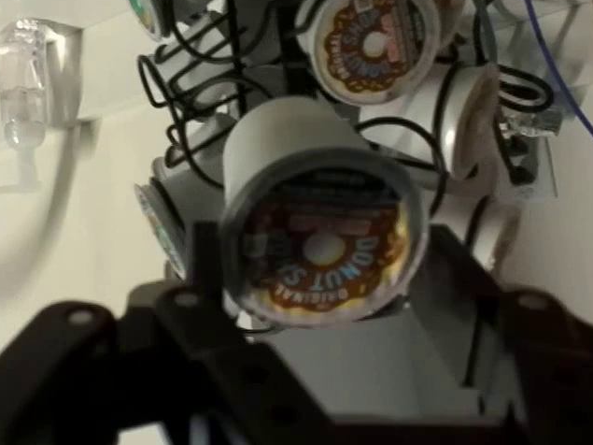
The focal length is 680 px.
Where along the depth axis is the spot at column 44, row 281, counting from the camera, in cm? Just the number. 82.3
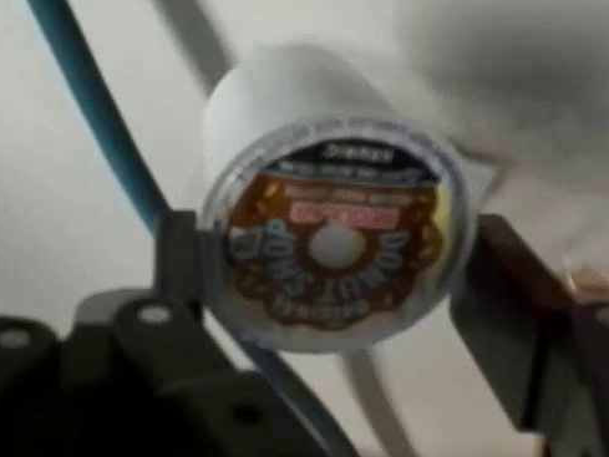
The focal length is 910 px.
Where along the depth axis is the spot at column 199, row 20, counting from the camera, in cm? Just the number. 23.4
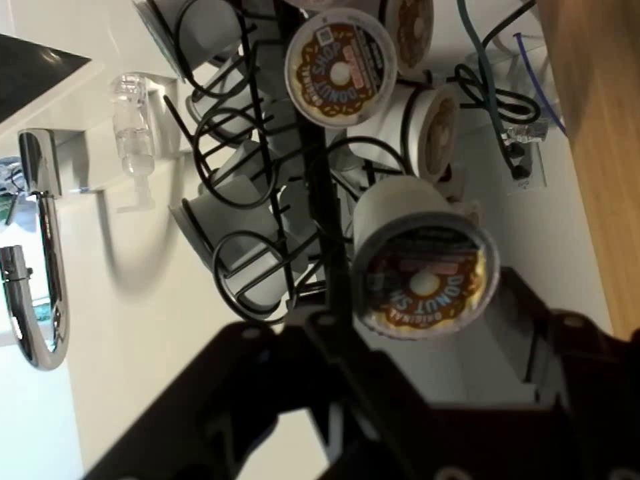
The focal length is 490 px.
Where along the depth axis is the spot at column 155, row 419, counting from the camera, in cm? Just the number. 8.9
